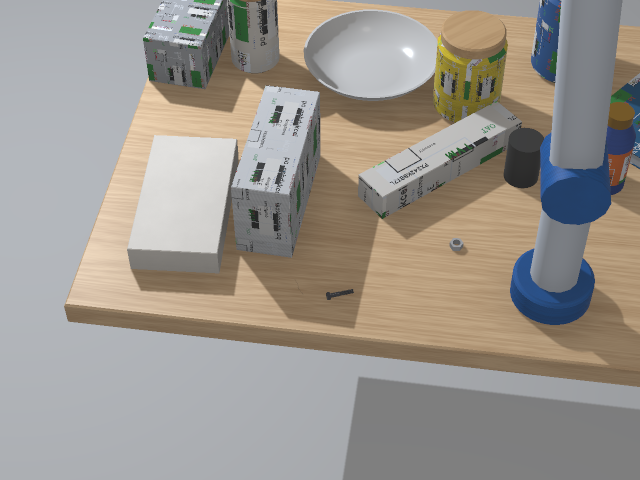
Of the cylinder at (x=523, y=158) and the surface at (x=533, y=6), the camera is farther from the surface at (x=533, y=6).
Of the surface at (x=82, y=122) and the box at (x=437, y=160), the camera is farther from the surface at (x=82, y=122).
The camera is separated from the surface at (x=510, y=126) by 1.4 meters.
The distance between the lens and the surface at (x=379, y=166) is 1.4 meters.
